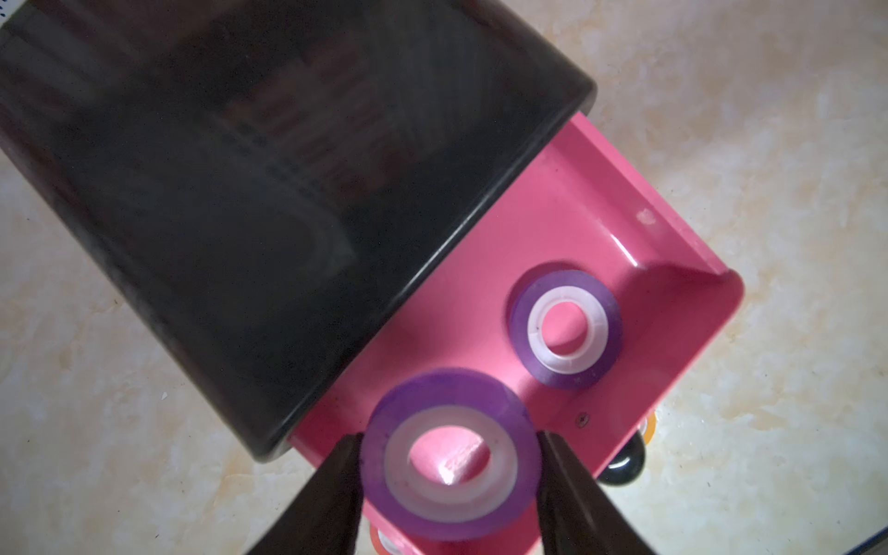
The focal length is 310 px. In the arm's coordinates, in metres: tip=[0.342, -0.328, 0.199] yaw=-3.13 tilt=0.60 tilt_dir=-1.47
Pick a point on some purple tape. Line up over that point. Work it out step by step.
Purple tape: at (448, 386)
Going straight down, the gripper lands at: (447, 450)
Offset right in the picture ≈ 0.001 m
Offset up in the picture ≈ 0.021 m
Picture right, in the arm's axes = (cos(yaw), sin(yaw)) = (cos(-3.13), sin(-3.13)) = (-1.000, -0.012)
Picture up, in the arm's axes = (-sin(yaw), cos(yaw)) = (0.012, -1.000)
Move = offset right × picture right + offset up × picture up = 0.001 × (-1.000, -0.012) + 0.021 × (0.012, -1.000) = (-0.001, -0.021) m
Goal = tip + move = (0.342, -0.328) + (-0.001, -0.021) = (0.341, -0.349) m
Length of the move = √((-0.001)² + (-0.021)²) = 0.021 m
Lined up already (within 0.02 m)? 0.021 ≥ 0.02, so no
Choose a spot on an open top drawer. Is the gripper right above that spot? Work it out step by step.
Open top drawer: at (552, 215)
Going straight down, the gripper lands at: (447, 450)
Offset right in the picture ≈ 0.049 m
Offset up in the picture ≈ 0.085 m
Picture right, in the arm's axes = (cos(yaw), sin(yaw)) = (cos(-3.13), sin(-3.13)) = (-1.000, -0.012)
Picture up, in the arm's axes = (-sin(yaw), cos(yaw)) = (0.012, -1.000)
Move = offset right × picture right + offset up × picture up = 0.049 × (-1.000, -0.012) + 0.085 × (0.012, -1.000) = (-0.048, -0.086) m
Goal = tip + move = (0.342, -0.328) + (-0.048, -0.086) = (0.294, -0.414) m
Length of the move = √((-0.048)² + (-0.086)²) = 0.098 m
Lined up (within 0.02 m)? 0.098 ≥ 0.02, so no
